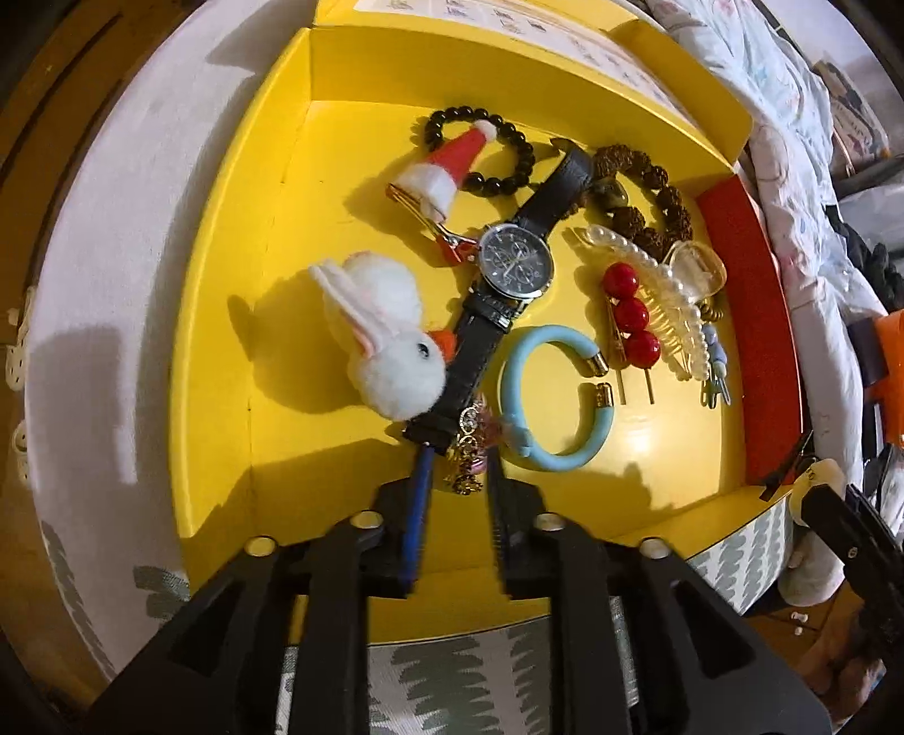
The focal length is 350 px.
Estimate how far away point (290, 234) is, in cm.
13.5
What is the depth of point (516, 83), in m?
0.151
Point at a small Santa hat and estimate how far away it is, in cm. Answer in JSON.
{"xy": [434, 180], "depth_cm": 12.8}
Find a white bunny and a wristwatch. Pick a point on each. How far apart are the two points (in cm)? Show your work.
White bunny: at (372, 299), depth: about 9.3 cm
Wristwatch: at (513, 256), depth: about 14.6 cm
Gap in the image plane: about 5.7 cm
Depth gap = 14.6 - 9.3 = 5.3 cm
Distance = sqrt(gap in the image plane^2 + depth gap^2) = sqrt(5.7^2 + 5.3^2) = 7.8 cm
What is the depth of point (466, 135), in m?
0.142
